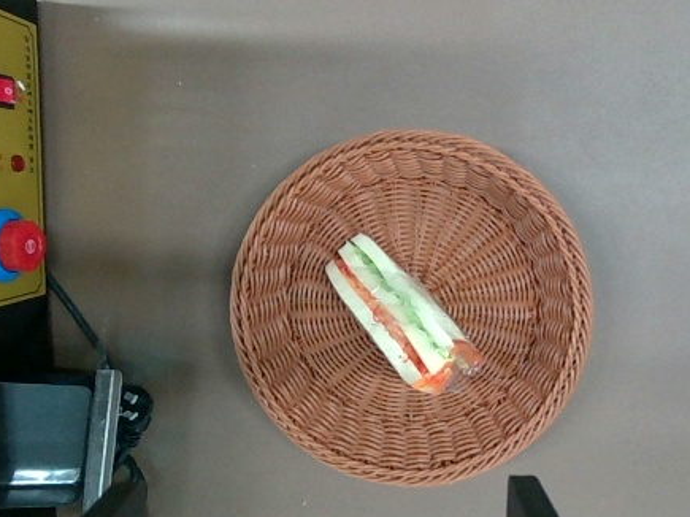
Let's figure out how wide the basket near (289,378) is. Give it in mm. It's about 291 millimeters across.
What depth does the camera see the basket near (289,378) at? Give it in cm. The depth is 53.2 centimeters.
